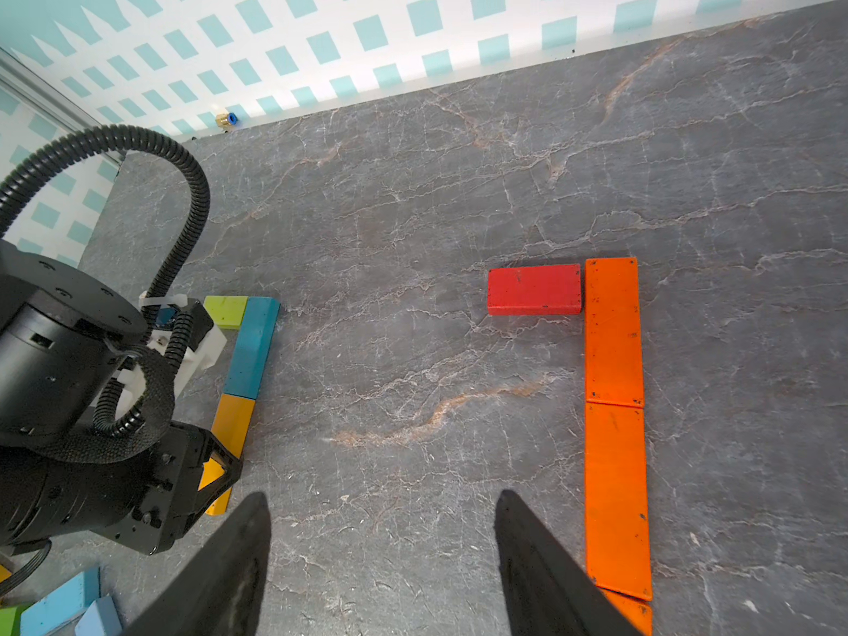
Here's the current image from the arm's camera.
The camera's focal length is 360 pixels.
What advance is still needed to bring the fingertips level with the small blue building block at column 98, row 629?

about 9.9 centimeters

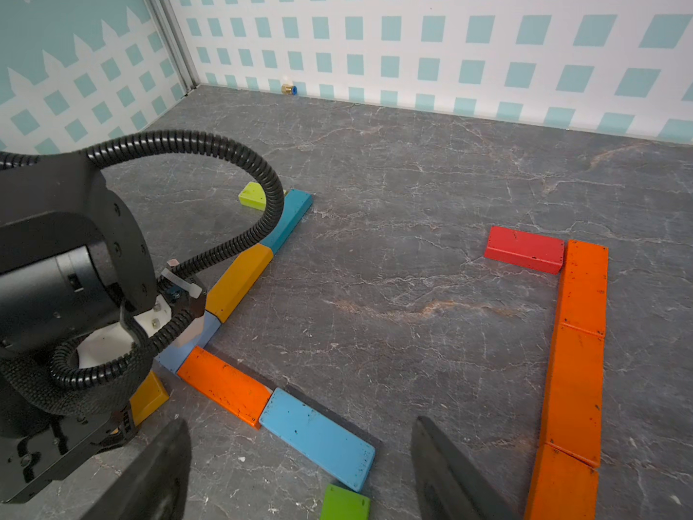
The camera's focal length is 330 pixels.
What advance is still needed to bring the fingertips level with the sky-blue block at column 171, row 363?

about 16.6 centimeters

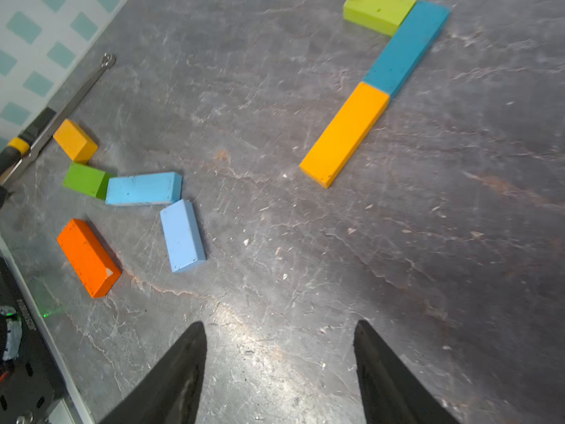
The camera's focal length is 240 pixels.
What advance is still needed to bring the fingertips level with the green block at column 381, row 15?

about 21.1 centimeters

